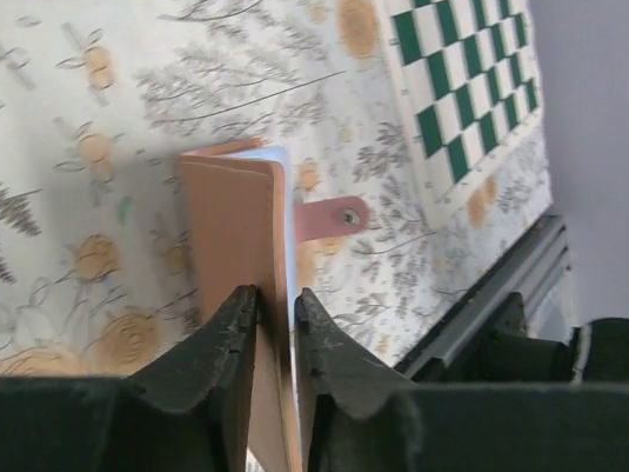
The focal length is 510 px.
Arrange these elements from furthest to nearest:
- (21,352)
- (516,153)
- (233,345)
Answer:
1. (516,153)
2. (21,352)
3. (233,345)

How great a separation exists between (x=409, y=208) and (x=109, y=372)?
0.255m

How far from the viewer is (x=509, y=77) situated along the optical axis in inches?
21.88

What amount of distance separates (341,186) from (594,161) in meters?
0.481

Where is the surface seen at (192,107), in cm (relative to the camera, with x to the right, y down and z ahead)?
(-5.8, -6.1, 23.5)

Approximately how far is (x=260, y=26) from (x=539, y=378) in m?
0.352

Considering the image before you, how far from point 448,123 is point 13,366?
0.376 metres

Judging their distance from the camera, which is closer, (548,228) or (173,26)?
(173,26)

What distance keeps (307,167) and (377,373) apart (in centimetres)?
22.3

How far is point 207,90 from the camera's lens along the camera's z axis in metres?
0.242

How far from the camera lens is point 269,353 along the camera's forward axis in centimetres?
14.1

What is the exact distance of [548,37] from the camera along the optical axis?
63.8 centimetres

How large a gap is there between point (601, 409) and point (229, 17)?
0.852 ft

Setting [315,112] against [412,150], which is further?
[412,150]

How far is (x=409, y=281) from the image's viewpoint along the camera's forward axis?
38.7 cm

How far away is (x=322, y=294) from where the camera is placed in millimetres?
307

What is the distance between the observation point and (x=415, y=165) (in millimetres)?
397

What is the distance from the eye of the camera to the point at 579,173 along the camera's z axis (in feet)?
2.223

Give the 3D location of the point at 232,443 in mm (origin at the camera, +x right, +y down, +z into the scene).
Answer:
(-13, 34, 81)

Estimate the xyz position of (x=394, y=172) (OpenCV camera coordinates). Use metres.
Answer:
(0.057, -0.046, 0.373)

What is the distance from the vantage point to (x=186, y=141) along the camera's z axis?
0.233m

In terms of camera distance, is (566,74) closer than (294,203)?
No

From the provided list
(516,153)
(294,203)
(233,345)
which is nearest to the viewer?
(233,345)
